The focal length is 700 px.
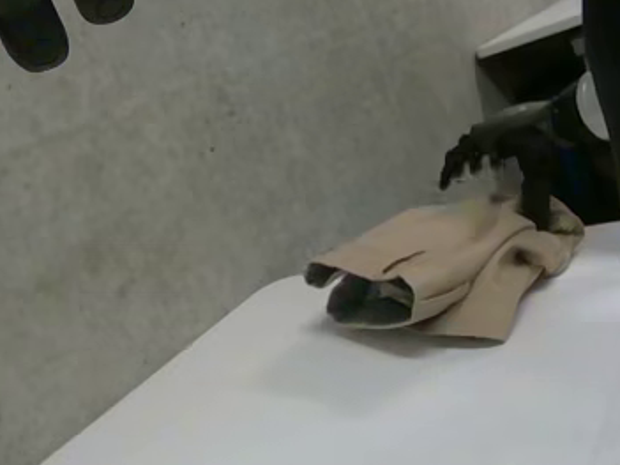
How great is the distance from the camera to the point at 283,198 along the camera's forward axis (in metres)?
1.08

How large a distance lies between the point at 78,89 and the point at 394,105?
72.5cm

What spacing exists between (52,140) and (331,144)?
533 millimetres

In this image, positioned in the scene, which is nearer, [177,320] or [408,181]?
[177,320]

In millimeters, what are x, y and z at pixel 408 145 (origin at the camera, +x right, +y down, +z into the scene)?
(200, -176, 1403)

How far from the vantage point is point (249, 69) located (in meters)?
1.06

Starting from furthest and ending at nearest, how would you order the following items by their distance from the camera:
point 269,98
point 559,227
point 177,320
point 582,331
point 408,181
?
1. point 408,181
2. point 269,98
3. point 177,320
4. point 559,227
5. point 582,331

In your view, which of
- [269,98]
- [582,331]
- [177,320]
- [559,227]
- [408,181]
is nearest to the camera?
[582,331]

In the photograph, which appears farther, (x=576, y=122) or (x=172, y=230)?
(x=172, y=230)

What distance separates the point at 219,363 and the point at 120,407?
12.0 centimetres

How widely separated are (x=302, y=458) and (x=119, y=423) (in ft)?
0.95

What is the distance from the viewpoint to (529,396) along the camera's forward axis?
48.4 centimetres

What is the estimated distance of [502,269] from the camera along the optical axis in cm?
60.9

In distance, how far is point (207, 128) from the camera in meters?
0.97

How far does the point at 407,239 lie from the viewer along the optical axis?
2.249 feet

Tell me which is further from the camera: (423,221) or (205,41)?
(205,41)

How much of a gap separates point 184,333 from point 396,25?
85.5cm

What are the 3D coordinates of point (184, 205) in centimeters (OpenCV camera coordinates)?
(-16.5, -3.5, 91.6)

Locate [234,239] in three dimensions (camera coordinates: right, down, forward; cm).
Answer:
(-10.7, 0.9, 98.0)

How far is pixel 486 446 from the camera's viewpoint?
45.1 centimetres

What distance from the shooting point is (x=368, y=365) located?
626 millimetres

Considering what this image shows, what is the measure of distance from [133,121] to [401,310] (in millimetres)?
436

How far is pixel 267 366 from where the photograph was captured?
713 millimetres
